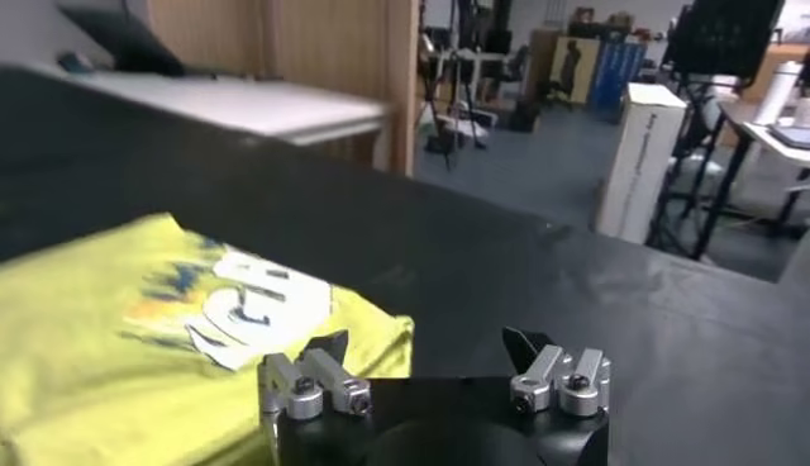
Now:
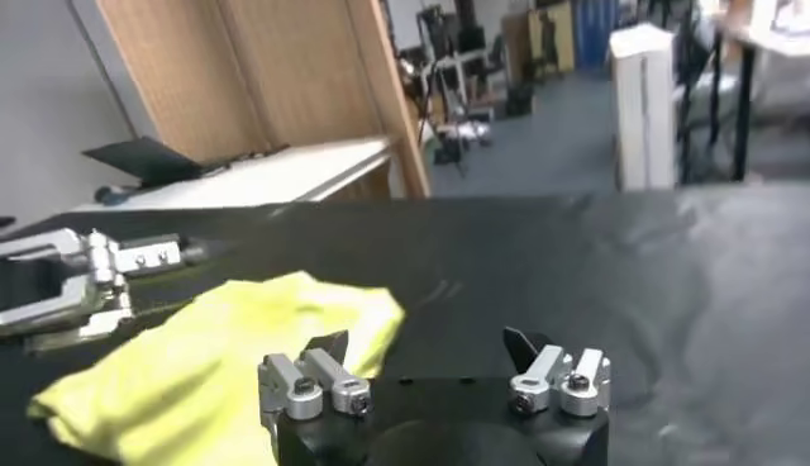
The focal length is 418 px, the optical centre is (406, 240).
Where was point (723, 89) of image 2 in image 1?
[709, 170]
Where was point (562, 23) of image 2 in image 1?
[587, 57]
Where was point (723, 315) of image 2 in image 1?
[661, 388]
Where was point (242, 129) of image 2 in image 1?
[243, 48]
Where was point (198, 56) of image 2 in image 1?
out of view
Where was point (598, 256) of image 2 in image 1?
[558, 290]
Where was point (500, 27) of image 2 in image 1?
[528, 39]
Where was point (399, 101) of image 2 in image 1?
[409, 75]
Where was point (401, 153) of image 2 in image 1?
[395, 127]
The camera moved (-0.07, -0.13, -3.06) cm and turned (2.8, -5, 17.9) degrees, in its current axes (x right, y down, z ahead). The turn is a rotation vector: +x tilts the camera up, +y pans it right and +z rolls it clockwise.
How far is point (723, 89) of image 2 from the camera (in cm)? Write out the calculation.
Same point in image 1: (709, 170)
Lens distortion: small
Without the rotation = (709, 170) rotated by (-2.8, 5, -17.9) degrees = (727, 86)
Disparity in x = 727 − 723 = 4 px, too small to triangulate
Depth ≈ 297.0 cm
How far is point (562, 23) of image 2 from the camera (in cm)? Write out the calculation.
Same point in image 1: (587, 57)
Lens distortion: small
Without the rotation = (587, 57) rotated by (-2.8, 5, -17.9) degrees = (563, 22)
Disparity in x = 563 − 562 = 1 px, too small to triangulate
Depth ≈ 563.3 cm
